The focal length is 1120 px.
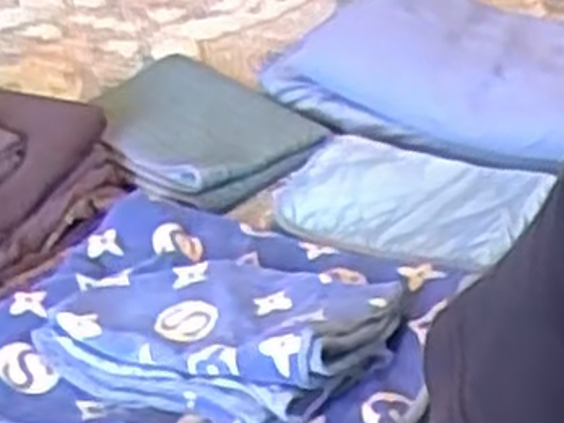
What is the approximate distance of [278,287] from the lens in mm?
1249

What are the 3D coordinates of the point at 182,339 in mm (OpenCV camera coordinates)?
(-103, 133, 1175)

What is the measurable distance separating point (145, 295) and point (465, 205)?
0.425 m

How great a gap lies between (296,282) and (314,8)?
1.055m

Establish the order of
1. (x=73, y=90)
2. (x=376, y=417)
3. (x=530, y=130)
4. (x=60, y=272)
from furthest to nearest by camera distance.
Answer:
(x=73, y=90) → (x=530, y=130) → (x=60, y=272) → (x=376, y=417)

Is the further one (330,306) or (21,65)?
(21,65)

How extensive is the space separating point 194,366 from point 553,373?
85.8cm

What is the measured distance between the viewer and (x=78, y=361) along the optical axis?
118.0cm

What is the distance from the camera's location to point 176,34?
195.1cm

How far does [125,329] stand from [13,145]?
39.8cm

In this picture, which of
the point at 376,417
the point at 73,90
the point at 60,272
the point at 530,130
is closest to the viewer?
the point at 376,417

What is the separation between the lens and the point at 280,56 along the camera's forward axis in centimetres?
181.6

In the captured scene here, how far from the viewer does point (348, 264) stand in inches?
51.34

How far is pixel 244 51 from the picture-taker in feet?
5.981

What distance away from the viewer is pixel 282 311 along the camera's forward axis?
119.7 centimetres

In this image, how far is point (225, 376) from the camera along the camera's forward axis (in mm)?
1089

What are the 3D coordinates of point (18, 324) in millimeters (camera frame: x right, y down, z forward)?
(-279, 121, 1220)

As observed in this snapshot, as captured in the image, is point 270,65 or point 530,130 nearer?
point 530,130

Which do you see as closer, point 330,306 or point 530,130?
point 330,306

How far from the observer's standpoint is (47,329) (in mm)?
1202

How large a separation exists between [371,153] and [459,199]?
172 millimetres

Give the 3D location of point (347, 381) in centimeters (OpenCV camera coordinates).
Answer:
(6.5, 17.0, 111.3)

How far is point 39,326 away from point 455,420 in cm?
95.2
